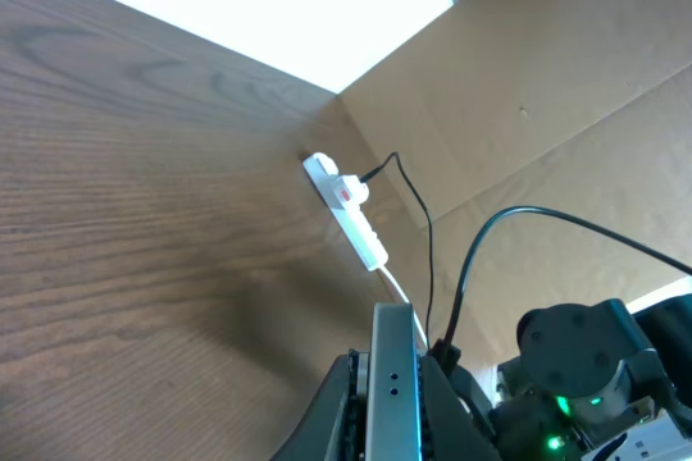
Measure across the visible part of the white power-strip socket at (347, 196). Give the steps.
True size: about 20.9 cm
Opposite edges: (320, 152), (386, 259)
Size in pixels = sqrt((386 - 320)^2 + (259 - 152)^2) = 126 px
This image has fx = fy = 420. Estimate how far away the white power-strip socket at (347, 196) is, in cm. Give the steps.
Depth = focal length * true size / size in pixels = 420 * 20.9 / 126 = 69.7 cm
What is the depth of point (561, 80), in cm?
94.3
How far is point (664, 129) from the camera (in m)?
0.895
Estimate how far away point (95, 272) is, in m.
0.282
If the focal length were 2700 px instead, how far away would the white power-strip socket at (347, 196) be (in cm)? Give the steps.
Depth = focal length * true size / size in pixels = 2700 * 20.9 / 126 = 447.9 cm
